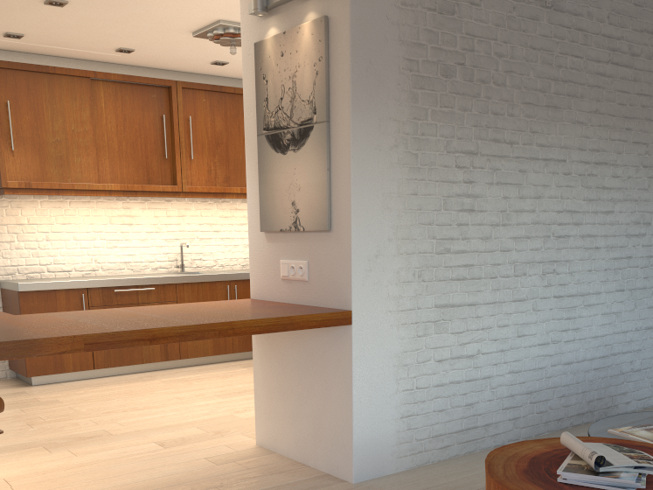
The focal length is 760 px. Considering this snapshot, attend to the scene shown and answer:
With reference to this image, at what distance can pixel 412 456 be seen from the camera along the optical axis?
4124mm

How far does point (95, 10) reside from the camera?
5724mm

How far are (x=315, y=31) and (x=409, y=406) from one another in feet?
6.43

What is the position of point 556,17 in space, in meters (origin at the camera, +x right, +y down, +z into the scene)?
(1.32, -1.27, 4.73)

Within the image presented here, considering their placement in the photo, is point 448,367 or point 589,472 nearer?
point 589,472

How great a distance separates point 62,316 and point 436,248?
1971 millimetres

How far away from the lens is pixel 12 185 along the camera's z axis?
678cm

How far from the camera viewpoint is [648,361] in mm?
5495

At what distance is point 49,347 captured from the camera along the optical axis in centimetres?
297

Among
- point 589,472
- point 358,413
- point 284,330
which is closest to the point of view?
point 589,472

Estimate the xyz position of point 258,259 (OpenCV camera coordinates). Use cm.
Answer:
(-40, 9, 458)

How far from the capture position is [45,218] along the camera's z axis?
24.2ft

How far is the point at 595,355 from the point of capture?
5111 millimetres

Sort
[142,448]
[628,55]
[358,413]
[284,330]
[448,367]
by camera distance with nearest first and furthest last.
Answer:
[284,330] → [358,413] → [448,367] → [142,448] → [628,55]

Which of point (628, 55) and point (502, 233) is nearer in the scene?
point (502, 233)

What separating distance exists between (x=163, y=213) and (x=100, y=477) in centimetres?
434

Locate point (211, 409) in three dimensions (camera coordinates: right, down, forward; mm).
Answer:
(-873, 1233, 5673)

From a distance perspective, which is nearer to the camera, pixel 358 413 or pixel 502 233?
pixel 358 413

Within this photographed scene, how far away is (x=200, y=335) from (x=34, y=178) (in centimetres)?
418

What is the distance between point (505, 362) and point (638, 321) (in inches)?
55.4

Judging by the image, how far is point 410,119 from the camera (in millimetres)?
4077

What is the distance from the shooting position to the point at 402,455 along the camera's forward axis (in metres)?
4.08

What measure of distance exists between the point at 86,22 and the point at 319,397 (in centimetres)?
350
